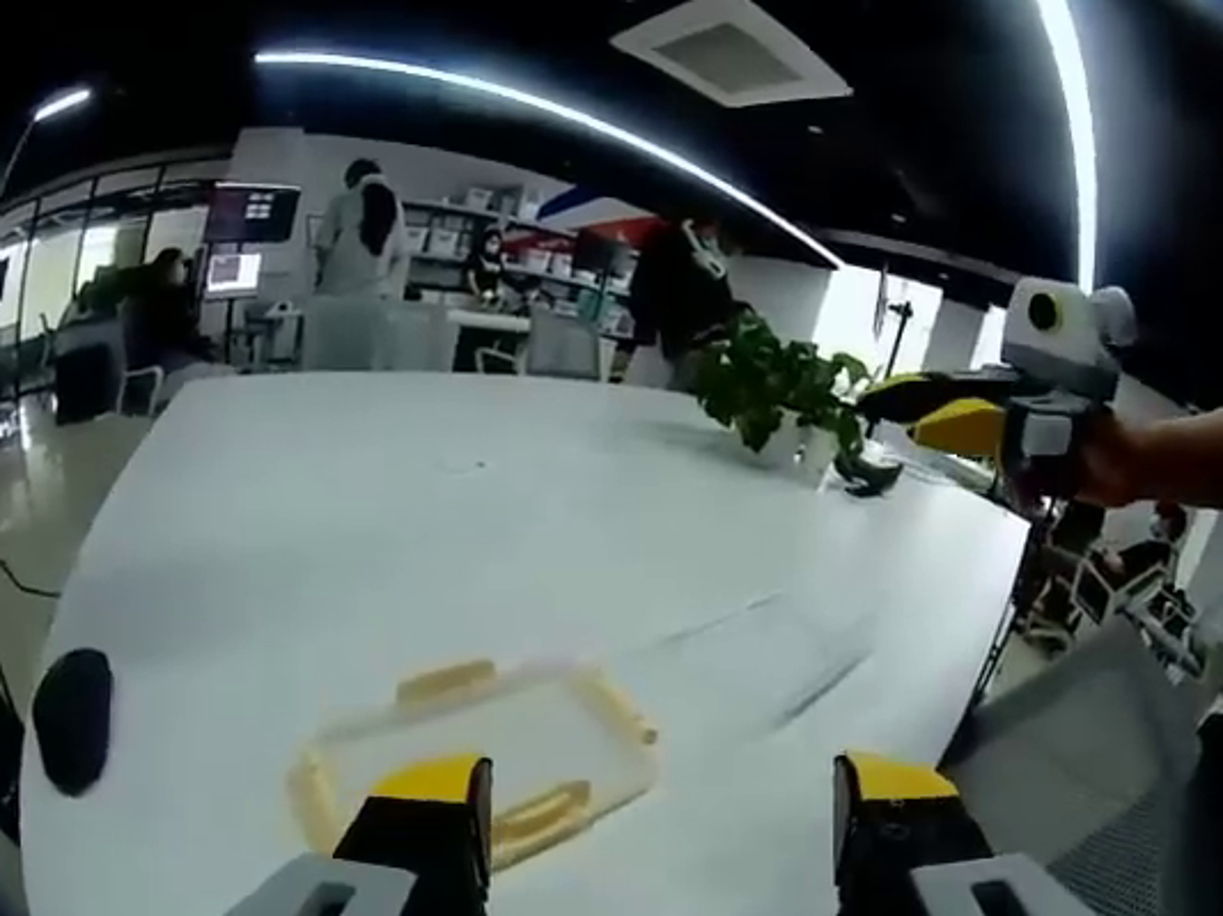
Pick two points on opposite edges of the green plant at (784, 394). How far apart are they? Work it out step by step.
Actual size: about 32.9 cm
Edge pixels: (703, 358), (858, 428)
Apparent size = sqrt((858 - 703)^2 + (428 - 358)^2) = 170 px
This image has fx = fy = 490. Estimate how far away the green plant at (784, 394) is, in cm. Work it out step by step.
Depth = focal length * actual size / apparent size = 490 * 32.9 / 170 = 94.8 cm
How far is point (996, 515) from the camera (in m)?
1.41
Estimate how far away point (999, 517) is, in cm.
139.8
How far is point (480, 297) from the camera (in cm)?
379.5
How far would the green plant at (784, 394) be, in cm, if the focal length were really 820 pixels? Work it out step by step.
Depth = focal length * actual size / apparent size = 820 * 32.9 / 170 = 158.7 cm
